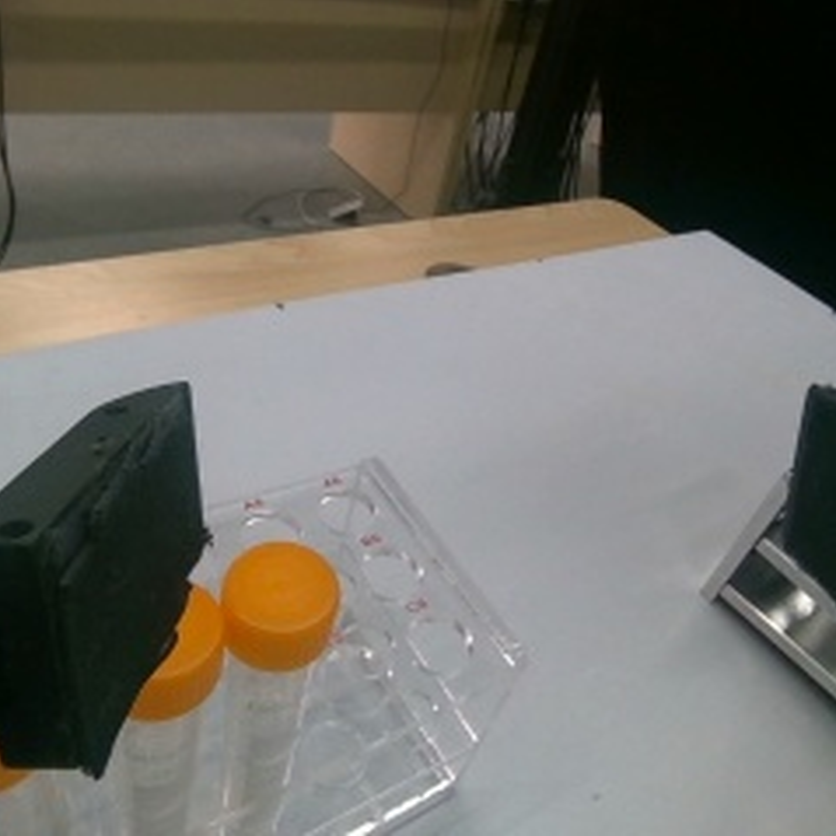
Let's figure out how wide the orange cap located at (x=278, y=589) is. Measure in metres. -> 0.019 m
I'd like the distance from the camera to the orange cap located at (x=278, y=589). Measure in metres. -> 0.133 m
